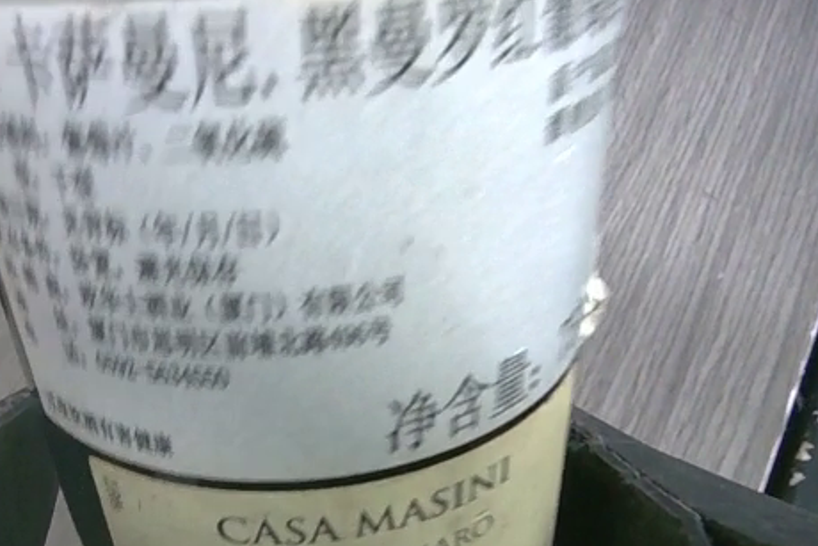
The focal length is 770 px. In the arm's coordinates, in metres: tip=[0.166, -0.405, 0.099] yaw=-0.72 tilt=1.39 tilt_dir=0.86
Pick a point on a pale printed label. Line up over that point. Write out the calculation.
Pale printed label: at (287, 157)
Going straight down, the gripper lands at: (315, 518)
Gap right in the picture ~ 0.009 m (measured in the arm's xy plane; from this camera angle, the point appears left of the landing spot)
Gap up in the picture ~ -0.020 m (measured in the arm's xy plane; from this camera angle, the point appears above the landing spot)
Picture right, in the arm's axes = (cos(yaw), sin(yaw)) = (cos(-0.72), sin(-0.72)) = (0.752, -0.659)
Picture up, in the arm's axes = (-sin(yaw), cos(yaw)) = (0.659, 0.752)
Move = gap right * picture right + gap up * picture up = 0.009 * (0.752, -0.659) + (-0.020) * (0.659, 0.752) = (-0.006, -0.021) m
New position = tip + move = (0.166, -0.405) + (-0.006, -0.021) = (0.160, -0.426) m
Length of the move = sqrt((-0.006)**2 + (-0.021)**2) = 0.022 m
Already lined up (within 0.02 m)? 0.022 >= 0.02, so no
